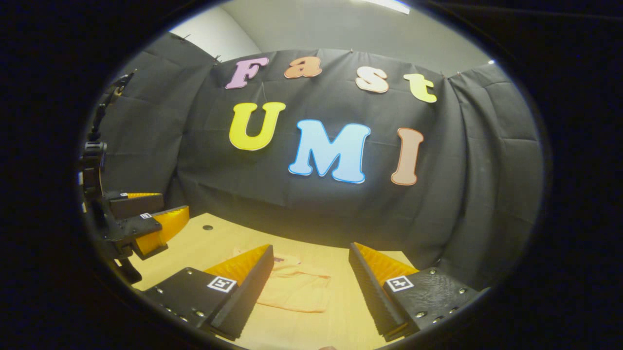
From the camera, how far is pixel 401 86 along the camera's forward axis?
59.9 cm

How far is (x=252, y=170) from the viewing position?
0.720 m

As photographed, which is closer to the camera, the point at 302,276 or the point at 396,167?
the point at 302,276

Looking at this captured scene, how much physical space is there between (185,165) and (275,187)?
67.2cm

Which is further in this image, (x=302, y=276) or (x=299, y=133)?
(x=299, y=133)

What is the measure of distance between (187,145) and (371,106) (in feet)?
3.626

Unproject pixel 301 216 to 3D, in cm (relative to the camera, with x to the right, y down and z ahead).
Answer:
(-4.8, 19.4, 70.0)

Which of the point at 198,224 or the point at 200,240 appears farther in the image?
the point at 198,224

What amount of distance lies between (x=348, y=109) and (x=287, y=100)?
1.002 ft

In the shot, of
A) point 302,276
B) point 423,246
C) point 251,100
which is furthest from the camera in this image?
point 251,100

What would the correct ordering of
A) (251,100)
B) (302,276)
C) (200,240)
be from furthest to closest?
1. (251,100)
2. (200,240)
3. (302,276)

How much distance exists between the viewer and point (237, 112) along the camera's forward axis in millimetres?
706

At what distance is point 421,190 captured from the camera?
1.998 feet

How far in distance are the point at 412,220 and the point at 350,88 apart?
0.806 meters

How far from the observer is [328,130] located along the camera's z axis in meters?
0.668

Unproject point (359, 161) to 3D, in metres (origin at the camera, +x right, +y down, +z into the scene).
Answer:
(0.211, -0.092, 0.651)

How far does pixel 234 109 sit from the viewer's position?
70.6 cm

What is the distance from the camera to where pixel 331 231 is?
0.685 meters

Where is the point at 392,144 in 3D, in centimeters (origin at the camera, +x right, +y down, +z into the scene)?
(37.0, -18.1, 62.5)

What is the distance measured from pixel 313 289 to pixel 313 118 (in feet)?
2.532

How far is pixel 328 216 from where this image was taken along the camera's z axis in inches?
26.90

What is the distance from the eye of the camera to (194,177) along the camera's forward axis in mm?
755

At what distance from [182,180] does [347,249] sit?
1107 mm
